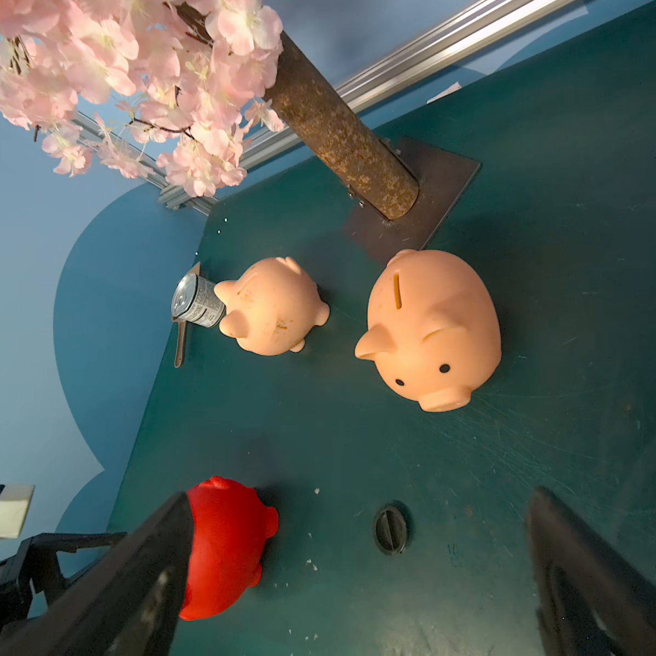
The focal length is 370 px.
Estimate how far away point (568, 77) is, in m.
0.368
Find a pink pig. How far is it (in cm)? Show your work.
Position in the image: (432, 338)
Edges: (372, 290), (495, 368)
Size in the image = sqrt((495 - 372)^2 + (368 - 290)^2) = 146 px
Physical size: about 10.8 cm
Distance = focal length * physical size / size in the image = 370 * 10.8 / 146 = 27.4 cm
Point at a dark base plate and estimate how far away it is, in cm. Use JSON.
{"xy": [443, 171], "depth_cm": 42.7}
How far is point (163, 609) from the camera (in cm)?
8.6
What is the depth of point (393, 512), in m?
0.328
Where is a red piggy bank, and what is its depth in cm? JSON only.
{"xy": [235, 525], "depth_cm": 36.4}
